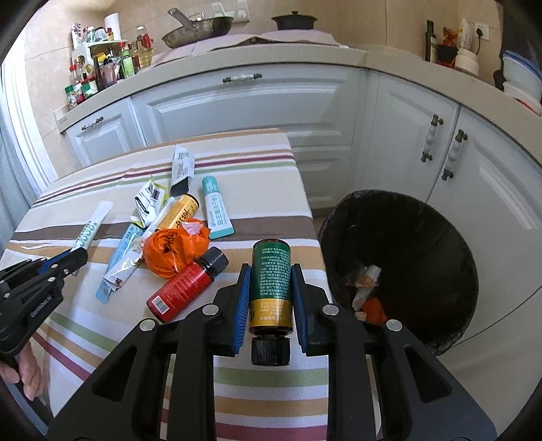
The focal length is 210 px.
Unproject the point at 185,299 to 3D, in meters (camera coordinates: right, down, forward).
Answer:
(-0.060, 0.056, 0.129)

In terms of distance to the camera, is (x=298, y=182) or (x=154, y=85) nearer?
(x=298, y=182)

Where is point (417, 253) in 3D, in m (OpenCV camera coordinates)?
(0.273, 0.064, 0.318)

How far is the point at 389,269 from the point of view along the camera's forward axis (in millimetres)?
366

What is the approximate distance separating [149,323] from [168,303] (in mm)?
65

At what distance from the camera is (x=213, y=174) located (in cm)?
26.5

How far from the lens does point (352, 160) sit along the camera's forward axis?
0.768 metres

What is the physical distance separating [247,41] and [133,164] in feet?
1.633

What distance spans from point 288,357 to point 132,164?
0.398 meters

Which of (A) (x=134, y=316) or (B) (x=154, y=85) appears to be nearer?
(A) (x=134, y=316)

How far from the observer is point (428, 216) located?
29.4 cm

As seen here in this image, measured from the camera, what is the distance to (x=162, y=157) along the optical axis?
1.064 feet

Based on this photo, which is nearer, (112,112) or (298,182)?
(298,182)

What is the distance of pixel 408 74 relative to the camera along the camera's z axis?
1.061 feet

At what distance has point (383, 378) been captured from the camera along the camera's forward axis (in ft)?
0.157

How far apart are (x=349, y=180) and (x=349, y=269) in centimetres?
55.3

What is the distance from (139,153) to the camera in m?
0.356

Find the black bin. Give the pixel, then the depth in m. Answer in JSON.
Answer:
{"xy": [399, 258], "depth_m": 0.349}
